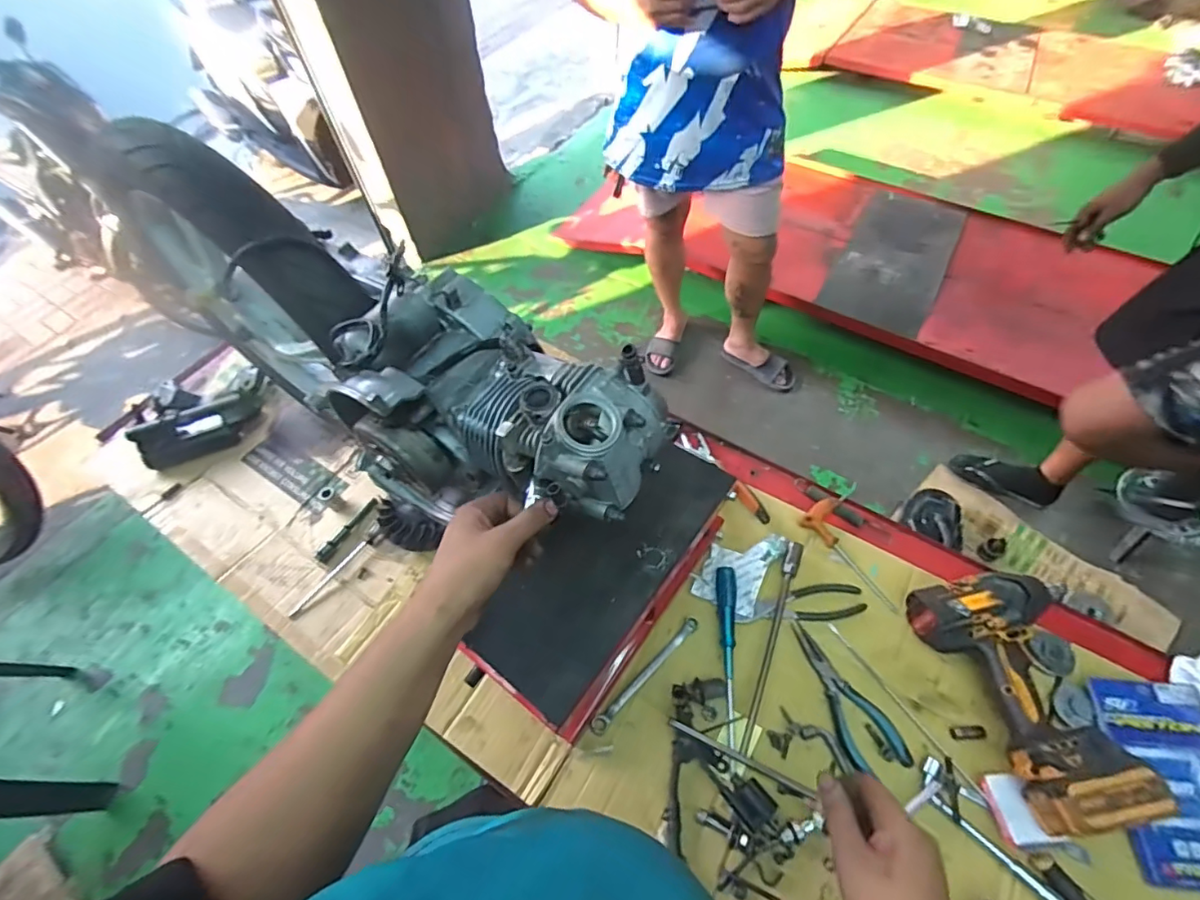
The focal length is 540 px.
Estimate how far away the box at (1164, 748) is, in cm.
61.5
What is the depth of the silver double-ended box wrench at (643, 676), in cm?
71.2
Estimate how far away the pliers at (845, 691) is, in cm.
68.1
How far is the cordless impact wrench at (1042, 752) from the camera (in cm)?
63.2
